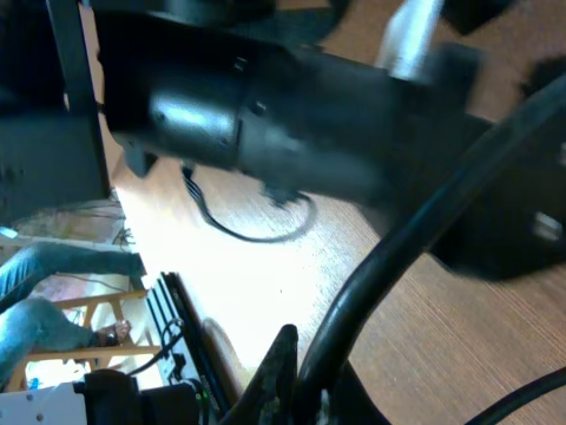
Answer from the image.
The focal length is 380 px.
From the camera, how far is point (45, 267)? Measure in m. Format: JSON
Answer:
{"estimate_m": 1.602}
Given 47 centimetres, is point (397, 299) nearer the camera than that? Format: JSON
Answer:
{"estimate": true}
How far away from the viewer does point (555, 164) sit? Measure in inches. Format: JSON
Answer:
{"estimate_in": 4.1}
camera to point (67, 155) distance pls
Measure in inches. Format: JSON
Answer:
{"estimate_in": 4.6}
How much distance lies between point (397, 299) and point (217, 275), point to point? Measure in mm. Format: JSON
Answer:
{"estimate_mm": 262}
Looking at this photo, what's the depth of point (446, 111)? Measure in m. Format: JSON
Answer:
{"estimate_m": 0.113}
